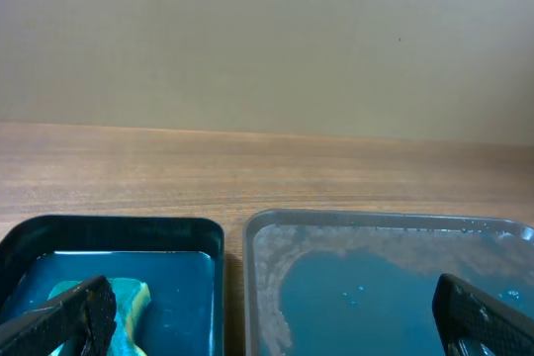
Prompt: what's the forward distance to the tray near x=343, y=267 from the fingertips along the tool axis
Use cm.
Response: 19.5 cm.

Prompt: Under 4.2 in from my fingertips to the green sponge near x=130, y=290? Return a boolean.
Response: False

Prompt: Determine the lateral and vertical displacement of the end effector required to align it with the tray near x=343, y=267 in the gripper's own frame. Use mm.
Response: To line the gripper up with the tray near x=343, y=267 in its own frame, it should move 73 mm to the right and 163 mm down.

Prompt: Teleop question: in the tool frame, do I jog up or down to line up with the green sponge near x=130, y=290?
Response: To aim directly at the green sponge near x=130, y=290, the end effector must shift, in its own frame, down.

